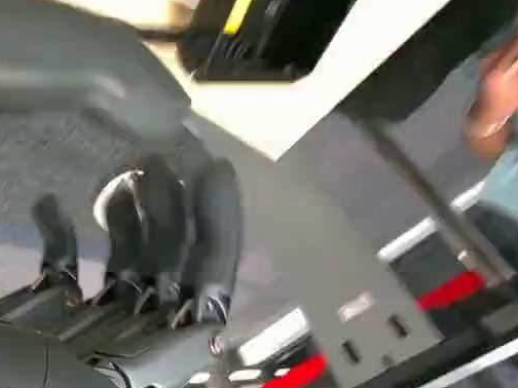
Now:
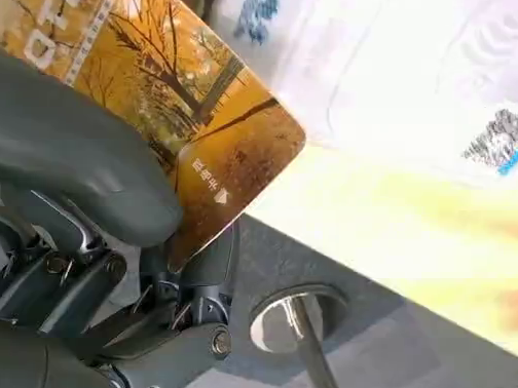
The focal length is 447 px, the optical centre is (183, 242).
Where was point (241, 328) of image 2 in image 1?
[86, 212]
